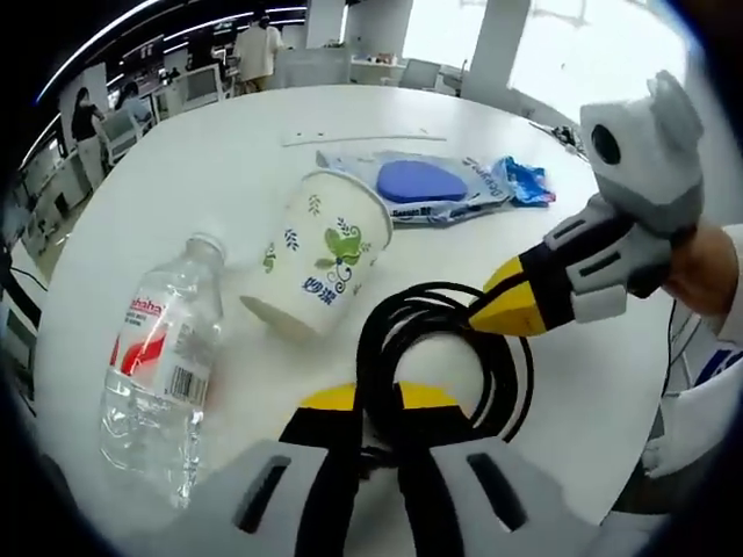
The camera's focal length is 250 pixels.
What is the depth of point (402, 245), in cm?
20.1
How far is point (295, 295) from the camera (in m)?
0.100
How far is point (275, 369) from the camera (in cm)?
12.6
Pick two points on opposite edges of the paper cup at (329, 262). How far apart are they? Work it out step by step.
Actual span ≈ 5.3 cm
Opposite edges: (276, 228), (362, 283)
Span in the image = √((362 - 276)² + (283 - 228)²) = 102 px
